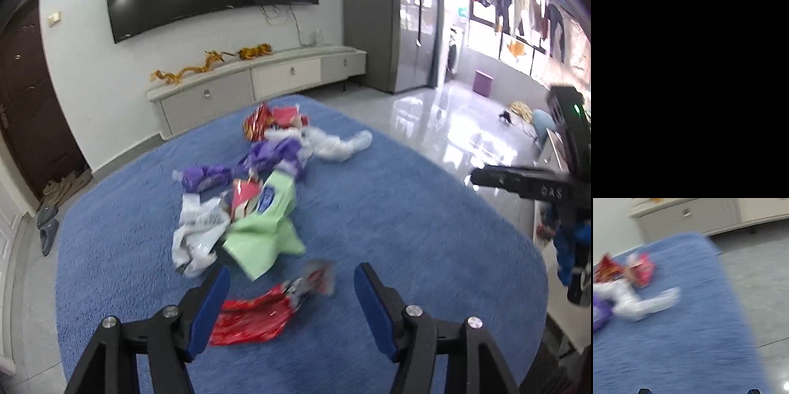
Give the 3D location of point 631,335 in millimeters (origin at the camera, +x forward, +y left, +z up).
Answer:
(272, 73, -48)

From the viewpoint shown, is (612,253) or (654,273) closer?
(654,273)

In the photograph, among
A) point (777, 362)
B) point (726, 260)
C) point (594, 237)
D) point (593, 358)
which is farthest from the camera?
point (594, 237)

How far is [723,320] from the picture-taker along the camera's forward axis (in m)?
0.25

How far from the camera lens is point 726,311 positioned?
0.26m

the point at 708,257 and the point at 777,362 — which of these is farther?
the point at 777,362

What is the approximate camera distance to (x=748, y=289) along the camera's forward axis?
106.5 cm

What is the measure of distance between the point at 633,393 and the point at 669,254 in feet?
0.93

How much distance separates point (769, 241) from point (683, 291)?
4.211ft

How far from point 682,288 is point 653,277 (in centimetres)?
7.3

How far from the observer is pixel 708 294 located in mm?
293

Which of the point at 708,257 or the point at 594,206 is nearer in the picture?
the point at 708,257

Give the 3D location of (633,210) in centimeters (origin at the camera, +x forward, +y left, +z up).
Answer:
(137.9, 36.4, 56.3)

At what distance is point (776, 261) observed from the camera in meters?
1.21

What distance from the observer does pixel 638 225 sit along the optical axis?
134.0 centimetres

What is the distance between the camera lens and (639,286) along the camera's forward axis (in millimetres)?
356

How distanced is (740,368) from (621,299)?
178mm

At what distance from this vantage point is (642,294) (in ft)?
1.12

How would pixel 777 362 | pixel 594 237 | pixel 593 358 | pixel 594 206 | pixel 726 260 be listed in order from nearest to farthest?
pixel 593 358 → pixel 777 362 → pixel 726 260 → pixel 594 206 → pixel 594 237

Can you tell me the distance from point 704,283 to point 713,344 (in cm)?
11.4

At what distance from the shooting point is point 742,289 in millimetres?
1077

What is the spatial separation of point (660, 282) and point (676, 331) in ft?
0.40

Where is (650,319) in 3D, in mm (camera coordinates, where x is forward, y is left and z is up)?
(288, 51, -29)
